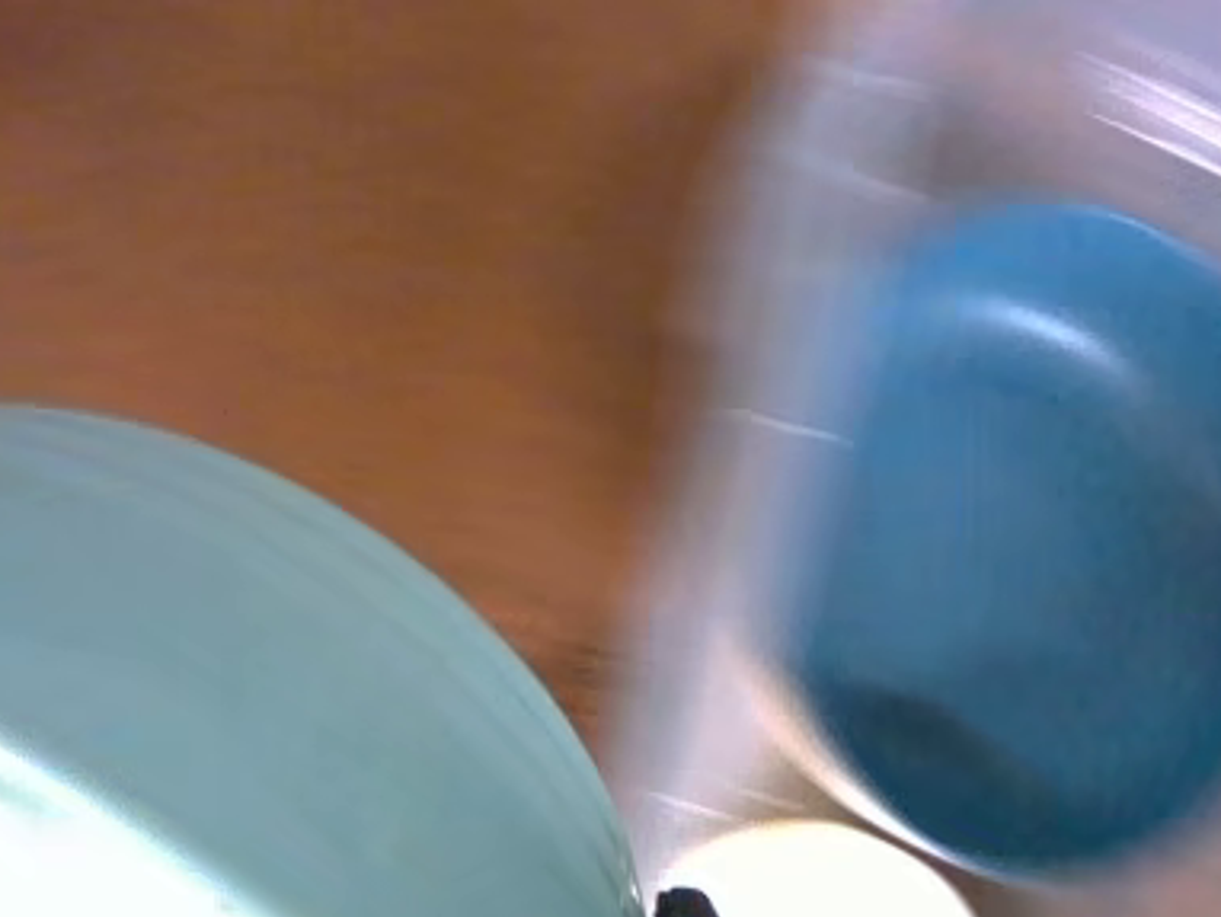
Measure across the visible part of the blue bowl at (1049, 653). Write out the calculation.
True size ≈ 20.6 cm
Edges: (997, 869), (1150, 232)
Size in pixels = √((1150 − 997)² + (869 − 232)²) = 655 px
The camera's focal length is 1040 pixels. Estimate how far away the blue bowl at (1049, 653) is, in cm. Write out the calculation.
Depth = focal length × true size / size in pixels = 1040 × 20.6 / 655 = 32.7 cm
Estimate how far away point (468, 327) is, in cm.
33.9
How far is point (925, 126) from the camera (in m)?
0.395
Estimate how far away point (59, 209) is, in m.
0.304
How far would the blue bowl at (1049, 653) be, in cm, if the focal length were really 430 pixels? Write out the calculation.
Depth = focal length × true size / size in pixels = 430 × 20.6 / 655 = 13.5 cm
